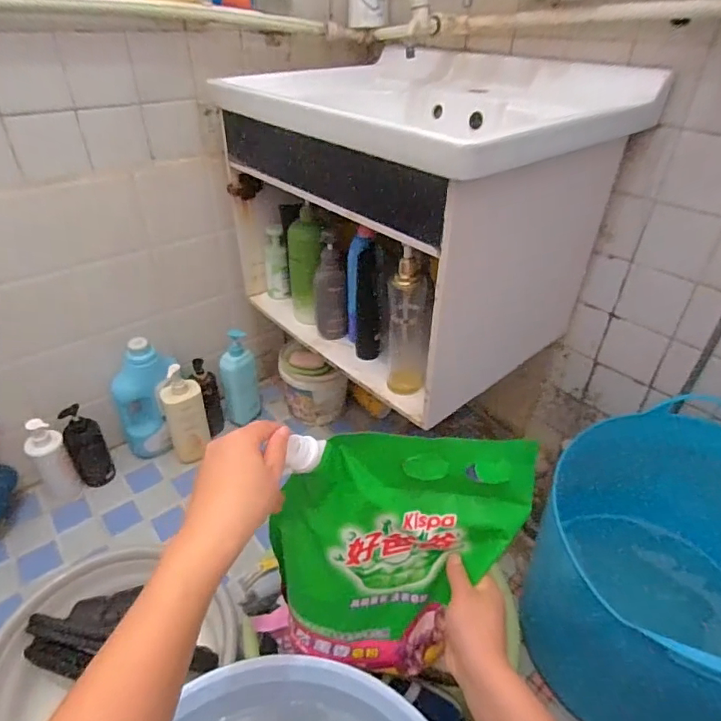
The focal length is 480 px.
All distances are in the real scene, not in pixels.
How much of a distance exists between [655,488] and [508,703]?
728mm

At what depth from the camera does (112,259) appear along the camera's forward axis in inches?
39.21

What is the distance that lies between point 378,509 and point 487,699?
0.562ft

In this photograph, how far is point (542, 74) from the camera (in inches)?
33.07

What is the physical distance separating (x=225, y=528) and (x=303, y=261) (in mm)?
711

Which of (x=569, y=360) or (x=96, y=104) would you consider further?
(x=569, y=360)

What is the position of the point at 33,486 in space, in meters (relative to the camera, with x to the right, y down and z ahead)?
(-0.704, 0.271, 1.029)

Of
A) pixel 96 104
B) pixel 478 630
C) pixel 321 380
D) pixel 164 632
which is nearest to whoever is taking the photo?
pixel 164 632

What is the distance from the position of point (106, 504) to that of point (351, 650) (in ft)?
2.460

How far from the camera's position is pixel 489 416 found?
49.21 inches

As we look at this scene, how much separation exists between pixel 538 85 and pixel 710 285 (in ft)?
1.448

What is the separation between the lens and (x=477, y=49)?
0.944 meters

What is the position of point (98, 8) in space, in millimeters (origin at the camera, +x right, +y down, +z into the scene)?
(-436, -584, 794)

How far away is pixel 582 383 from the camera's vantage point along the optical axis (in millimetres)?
1049

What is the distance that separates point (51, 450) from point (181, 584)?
884 millimetres

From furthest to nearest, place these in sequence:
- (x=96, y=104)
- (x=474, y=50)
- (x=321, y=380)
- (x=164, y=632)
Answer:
1. (x=321, y=380)
2. (x=474, y=50)
3. (x=96, y=104)
4. (x=164, y=632)

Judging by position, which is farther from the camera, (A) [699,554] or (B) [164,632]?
(A) [699,554]

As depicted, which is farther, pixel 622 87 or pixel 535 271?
pixel 535 271

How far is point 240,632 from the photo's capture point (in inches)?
28.72

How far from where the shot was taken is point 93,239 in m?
0.956

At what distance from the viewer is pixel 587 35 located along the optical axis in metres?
0.791

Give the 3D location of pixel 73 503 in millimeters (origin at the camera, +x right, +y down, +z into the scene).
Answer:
(-620, 308, 1031)

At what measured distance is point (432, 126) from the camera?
3.081 ft
